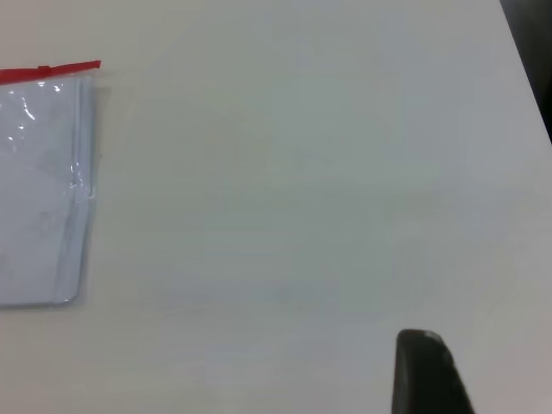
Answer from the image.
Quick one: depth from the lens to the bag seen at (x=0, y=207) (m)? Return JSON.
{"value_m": 0.541}
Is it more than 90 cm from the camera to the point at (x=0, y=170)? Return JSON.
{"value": false}
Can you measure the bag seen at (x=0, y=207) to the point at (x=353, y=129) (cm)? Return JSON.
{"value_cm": 31.6}
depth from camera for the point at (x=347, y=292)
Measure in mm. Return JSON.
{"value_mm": 502}
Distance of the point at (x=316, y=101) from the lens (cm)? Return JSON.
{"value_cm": 60.2}
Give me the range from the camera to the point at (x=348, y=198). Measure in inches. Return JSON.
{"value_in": 21.5}
